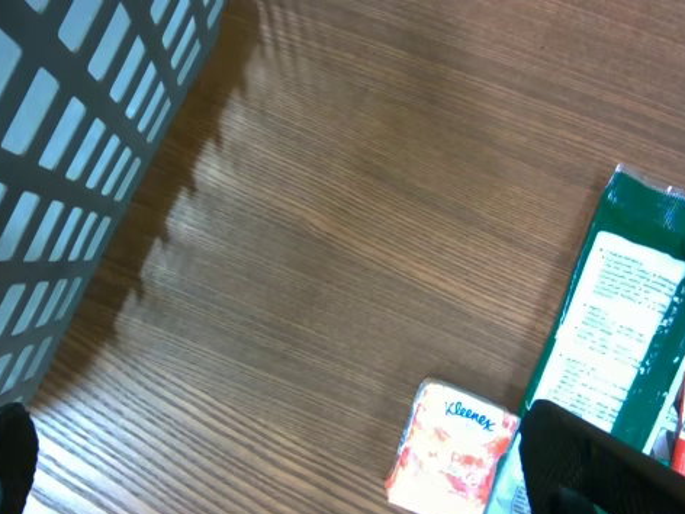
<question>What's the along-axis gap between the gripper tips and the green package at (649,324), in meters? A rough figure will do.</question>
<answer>The along-axis distance from the fingertips to the green package at (649,324) works out to 0.16 meters.</answer>
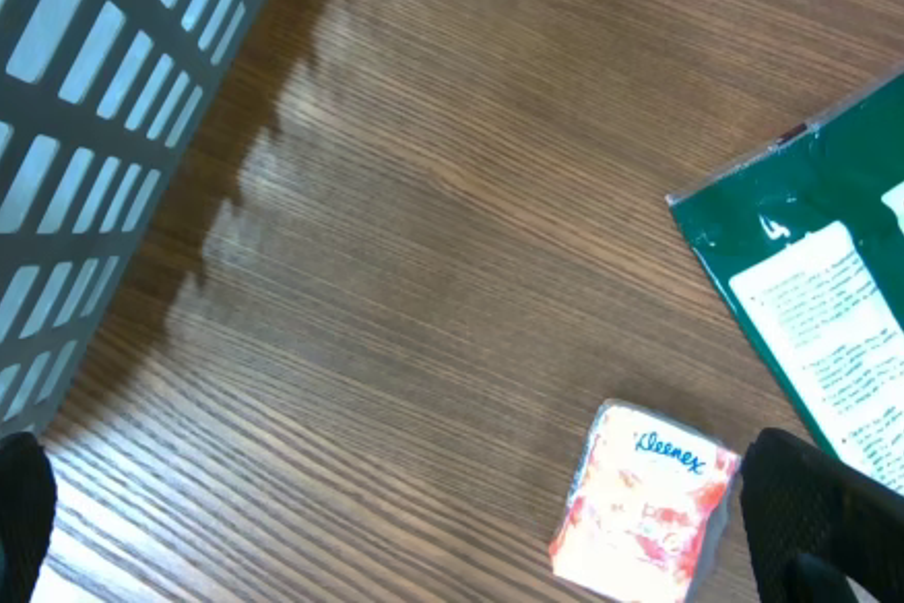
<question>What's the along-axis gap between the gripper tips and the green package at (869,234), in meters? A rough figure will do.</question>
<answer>The along-axis distance from the fingertips to the green package at (869,234) works out to 0.18 meters.</answer>
